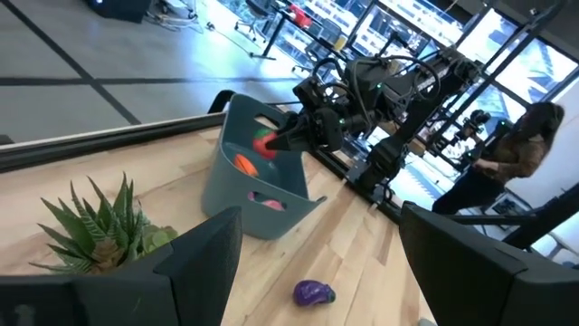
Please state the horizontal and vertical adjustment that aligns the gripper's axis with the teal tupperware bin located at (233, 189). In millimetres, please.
Left by 93 mm / down by 117 mm.
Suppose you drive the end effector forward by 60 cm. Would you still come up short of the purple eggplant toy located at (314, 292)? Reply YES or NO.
NO.
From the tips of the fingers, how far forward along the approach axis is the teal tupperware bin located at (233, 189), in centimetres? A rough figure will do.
28 cm.
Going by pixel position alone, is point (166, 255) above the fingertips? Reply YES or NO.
NO.
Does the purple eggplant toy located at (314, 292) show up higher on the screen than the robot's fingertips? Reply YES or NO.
NO.
